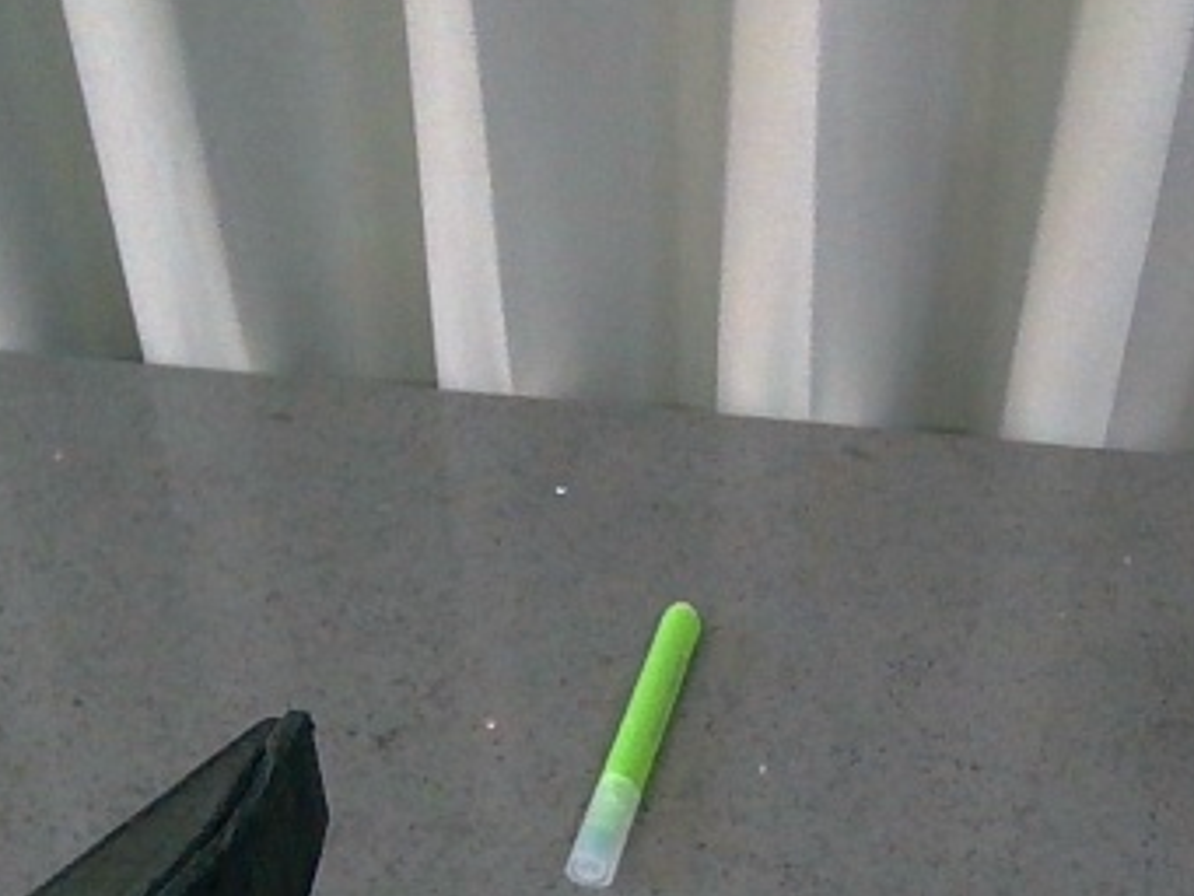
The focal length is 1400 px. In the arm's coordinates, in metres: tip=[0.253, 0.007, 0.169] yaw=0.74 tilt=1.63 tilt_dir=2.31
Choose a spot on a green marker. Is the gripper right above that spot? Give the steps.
Green marker: pixel (600, 838)
Going straight down, the gripper lands: below the picture
Error right in the picture ≈ -0.047 m
Error up in the picture ≈ 0.265 m
Picture right, in the arm's axes = (cos(yaw), sin(yaw)) = (cos(0.74), sin(0.74)) = (0.738, 0.674)
Picture up, in the arm's axes = (-sin(yaw), cos(yaw)) = (-0.674, 0.738)
Move = error right · picture right + error up · picture up = -0.047 · (0.738, 0.674) + 0.265 · (-0.674, 0.738) = (-0.213, 0.164) m
New position = tip + move = (0.253, 0.007) + (-0.213, 0.164) = (0.040, 0.171) m
Distance to move = √((-0.213)² + 0.164²) = 0.269 m
Lined up (within 0.02 m)? 0.269 ≥ 0.02, so no
